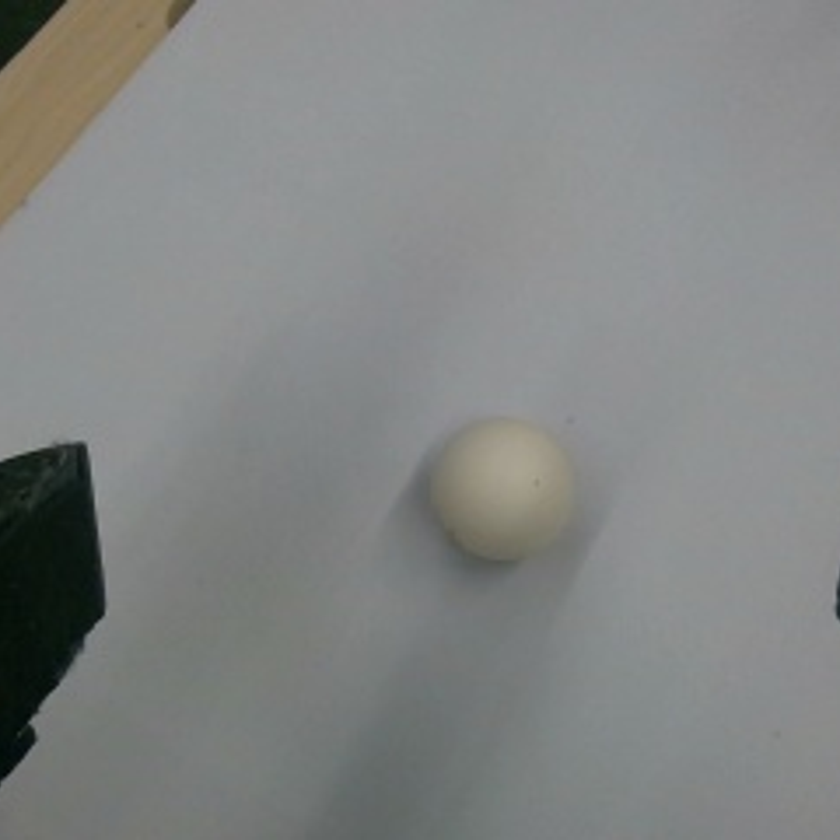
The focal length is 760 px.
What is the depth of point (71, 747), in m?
0.228
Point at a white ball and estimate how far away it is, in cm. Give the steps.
Location: (502, 470)
Edges: (432, 490), (572, 490)
Size in pixels = 572 - 432 = 140 px
Physical size ≈ 3.8 cm
Distance from the camera = focal length · physical size / size in pixels = 760 · 3.8 / 140 = 20.6 cm
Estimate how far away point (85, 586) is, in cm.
8.3
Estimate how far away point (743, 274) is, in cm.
26.0
